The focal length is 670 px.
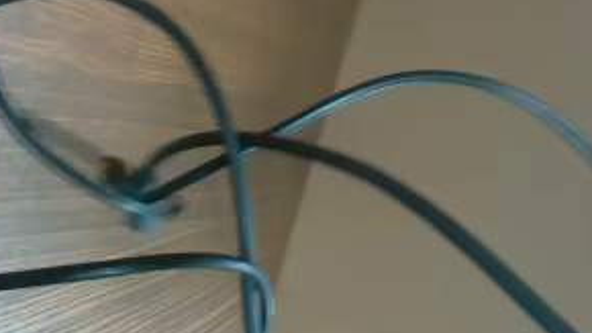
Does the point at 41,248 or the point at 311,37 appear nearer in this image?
the point at 41,248

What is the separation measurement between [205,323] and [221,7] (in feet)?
1.063

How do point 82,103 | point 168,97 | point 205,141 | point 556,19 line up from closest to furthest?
point 82,103 → point 168,97 → point 205,141 → point 556,19

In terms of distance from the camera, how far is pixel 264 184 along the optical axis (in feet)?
2.277

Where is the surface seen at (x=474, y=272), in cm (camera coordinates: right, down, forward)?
(21.7, 12.9, 79.3)

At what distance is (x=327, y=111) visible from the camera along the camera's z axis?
804mm

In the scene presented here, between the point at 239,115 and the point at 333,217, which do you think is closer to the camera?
the point at 239,115

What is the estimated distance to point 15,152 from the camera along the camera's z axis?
0.322 m

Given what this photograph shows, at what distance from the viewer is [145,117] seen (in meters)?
0.428

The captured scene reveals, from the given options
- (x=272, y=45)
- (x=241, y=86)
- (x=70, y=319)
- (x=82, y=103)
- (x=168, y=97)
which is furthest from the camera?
(x=272, y=45)

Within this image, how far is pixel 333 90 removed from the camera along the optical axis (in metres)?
0.822

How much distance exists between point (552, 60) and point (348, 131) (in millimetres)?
248

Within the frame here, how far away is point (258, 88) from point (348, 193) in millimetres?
277

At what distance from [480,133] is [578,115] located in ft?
0.357

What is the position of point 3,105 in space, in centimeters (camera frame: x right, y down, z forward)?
(-13.3, -2.7, 30.6)

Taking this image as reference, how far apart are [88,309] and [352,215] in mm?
453

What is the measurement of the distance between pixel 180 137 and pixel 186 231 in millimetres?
95

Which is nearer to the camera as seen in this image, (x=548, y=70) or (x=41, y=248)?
(x=41, y=248)

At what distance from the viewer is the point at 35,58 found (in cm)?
31.8

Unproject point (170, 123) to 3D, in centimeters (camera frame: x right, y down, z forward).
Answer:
(-8.6, -2.8, 46.0)

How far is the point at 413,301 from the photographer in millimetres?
818

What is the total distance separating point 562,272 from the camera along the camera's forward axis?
765mm

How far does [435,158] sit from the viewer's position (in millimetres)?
797
